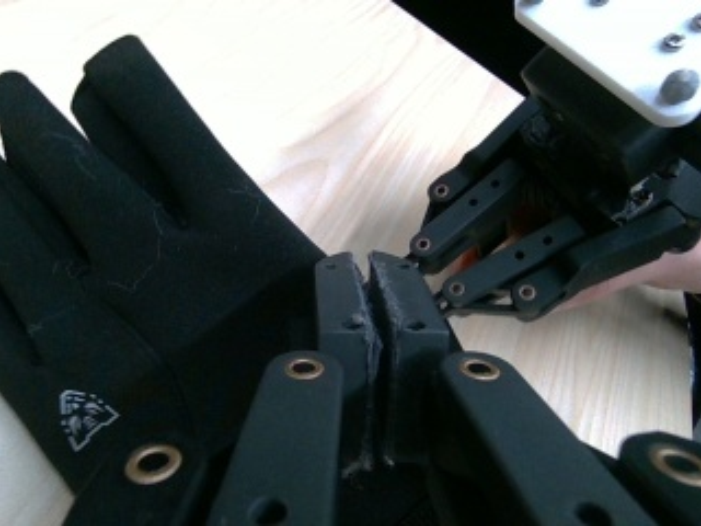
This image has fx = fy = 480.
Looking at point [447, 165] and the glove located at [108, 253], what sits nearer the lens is the glove located at [108, 253].
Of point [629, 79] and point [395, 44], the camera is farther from point [395, 44].
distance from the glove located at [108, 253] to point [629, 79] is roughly 16.4 centimetres
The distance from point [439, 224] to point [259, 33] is 19.1 centimetres.
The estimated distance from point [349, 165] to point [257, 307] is 11.6 centimetres.
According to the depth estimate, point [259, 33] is 29.1 centimetres from the camera.
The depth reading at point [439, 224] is 18.0 centimetres.
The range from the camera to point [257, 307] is 17.2 centimetres.
